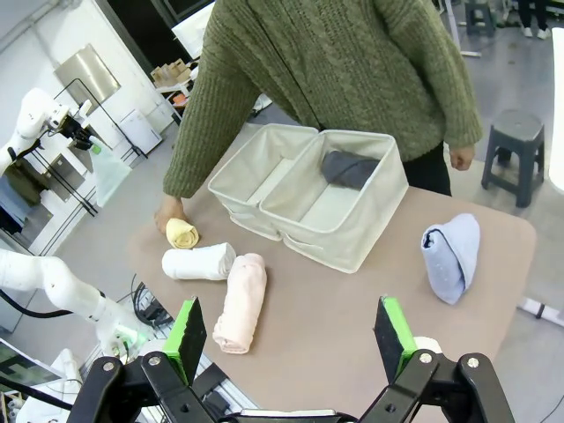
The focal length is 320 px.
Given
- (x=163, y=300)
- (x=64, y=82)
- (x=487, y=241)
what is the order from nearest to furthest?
1. (x=487, y=241)
2. (x=163, y=300)
3. (x=64, y=82)

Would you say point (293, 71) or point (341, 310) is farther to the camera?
point (293, 71)

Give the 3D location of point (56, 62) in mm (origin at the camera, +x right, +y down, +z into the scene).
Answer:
(-2865, -1993, 2973)

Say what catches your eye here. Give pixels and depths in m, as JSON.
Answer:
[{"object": "stool", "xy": [515, 132], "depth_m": 1.258}]

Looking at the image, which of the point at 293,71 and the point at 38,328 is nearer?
the point at 293,71

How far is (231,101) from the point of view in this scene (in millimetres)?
749

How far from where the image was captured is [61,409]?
0.848 metres

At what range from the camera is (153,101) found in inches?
160.83

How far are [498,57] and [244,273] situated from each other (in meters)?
3.225

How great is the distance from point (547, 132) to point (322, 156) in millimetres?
1967

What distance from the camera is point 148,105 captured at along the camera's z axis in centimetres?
403.7

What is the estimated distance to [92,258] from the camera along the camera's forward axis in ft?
9.769

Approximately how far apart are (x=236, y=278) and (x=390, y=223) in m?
0.363

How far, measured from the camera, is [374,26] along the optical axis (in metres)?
0.520

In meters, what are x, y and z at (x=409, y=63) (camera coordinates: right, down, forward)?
(0.262, -0.322, 0.574)

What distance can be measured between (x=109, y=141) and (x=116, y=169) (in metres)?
3.378

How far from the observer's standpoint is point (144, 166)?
12.521 feet

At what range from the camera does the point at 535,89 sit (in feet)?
6.175
